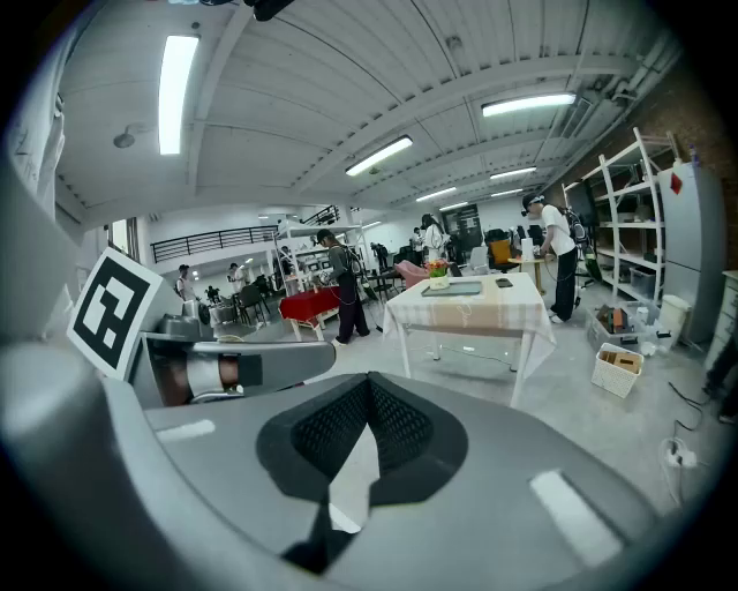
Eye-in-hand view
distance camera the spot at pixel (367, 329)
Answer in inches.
Roughly 95.5 inches from the viewpoint.
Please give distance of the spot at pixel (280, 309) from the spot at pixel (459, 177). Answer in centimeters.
roughly 574.4 centimeters
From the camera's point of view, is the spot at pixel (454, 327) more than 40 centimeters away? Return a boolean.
True
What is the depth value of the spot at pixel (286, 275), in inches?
Close to 125.0 inches.
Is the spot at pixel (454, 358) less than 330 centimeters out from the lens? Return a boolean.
True
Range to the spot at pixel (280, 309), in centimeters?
The spot at pixel (280, 309) sits about 253.6 centimeters away.
